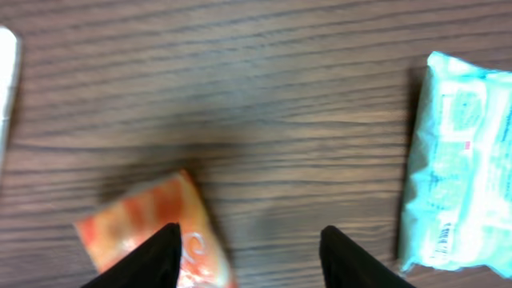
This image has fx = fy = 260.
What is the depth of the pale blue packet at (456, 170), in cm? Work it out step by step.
Actual span ≈ 12.3 cm
Edges: (456, 58), (456, 269)
Span in the image = 269 - 58 = 211 px
Distance = focal length × actual span / span in the image = 260 × 12.3 / 211 = 15.2 cm
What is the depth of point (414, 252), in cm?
15.1
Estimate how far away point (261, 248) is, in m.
0.151
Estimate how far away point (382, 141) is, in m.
0.161
